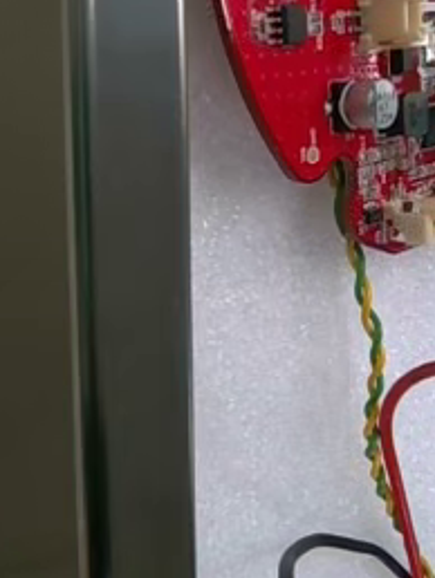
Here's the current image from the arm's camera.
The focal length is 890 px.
### Please estimate how far the spot at <21, 319> lies from the spot at <1, 48>. Answer in centimeters. Roughly is fine. Reply in plain English.
A string stretched from the spot at <21, 319> to the spot at <1, 48> would measure 4 cm.

### Depth reading at the spot at <39, 529>? Answer in centimeters. Roughly is fine. Reply in plain English.
The camera sees the spot at <39, 529> at a depth of 13 cm.

### What depth does the camera see the spot at <25, 453> at? Answer in centimeters. Roughly is fine. Reply in plain English.
The spot at <25, 453> appears at a camera distance of 13 cm.

### Estimate the camera's range to the spot at <21, 319>. Answer in centimeters. Roughly is fine. Reply in plain English.
The scene depth at the spot at <21, 319> is 12 cm.

